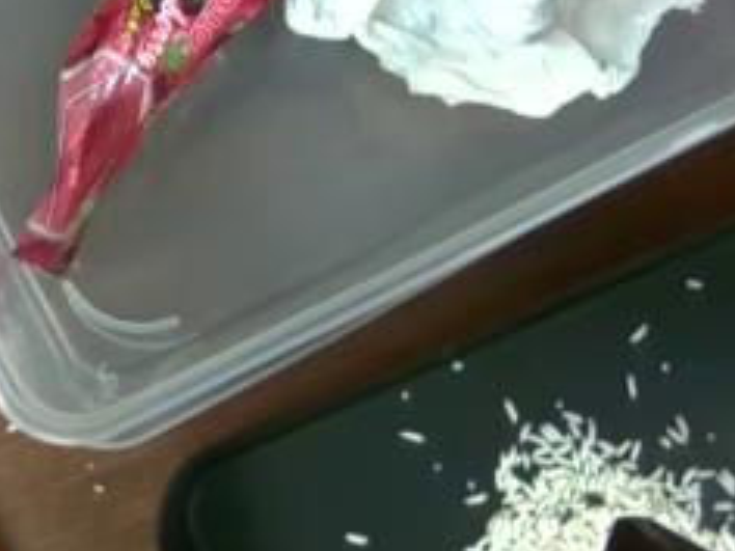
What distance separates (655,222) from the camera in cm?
35.2

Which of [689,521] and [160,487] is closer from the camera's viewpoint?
[160,487]

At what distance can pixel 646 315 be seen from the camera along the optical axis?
1.136ft

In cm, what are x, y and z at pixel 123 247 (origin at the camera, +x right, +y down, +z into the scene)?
(-7.7, -0.9, 31.5)

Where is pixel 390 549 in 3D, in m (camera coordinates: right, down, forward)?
(0.005, 0.082, 0.322)

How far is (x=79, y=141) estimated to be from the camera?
0.299 m

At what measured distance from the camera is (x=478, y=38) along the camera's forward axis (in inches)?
11.68

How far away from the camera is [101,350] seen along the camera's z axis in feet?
1.016

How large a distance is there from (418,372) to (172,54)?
0.124 meters

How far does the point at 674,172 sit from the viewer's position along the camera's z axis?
356mm

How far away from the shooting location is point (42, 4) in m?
0.315

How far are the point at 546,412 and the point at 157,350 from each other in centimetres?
12.0

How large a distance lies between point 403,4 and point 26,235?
13.4cm

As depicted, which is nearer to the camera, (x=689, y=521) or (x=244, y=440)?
(x=244, y=440)

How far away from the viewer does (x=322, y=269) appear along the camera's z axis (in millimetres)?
328

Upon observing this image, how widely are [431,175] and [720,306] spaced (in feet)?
0.318

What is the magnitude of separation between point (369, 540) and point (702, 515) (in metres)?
0.100

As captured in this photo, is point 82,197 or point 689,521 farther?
point 689,521

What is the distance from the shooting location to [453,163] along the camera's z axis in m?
0.340

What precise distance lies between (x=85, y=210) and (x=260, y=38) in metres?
0.083

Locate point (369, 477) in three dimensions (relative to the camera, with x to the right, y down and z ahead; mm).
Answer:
(-1, 61, 323)
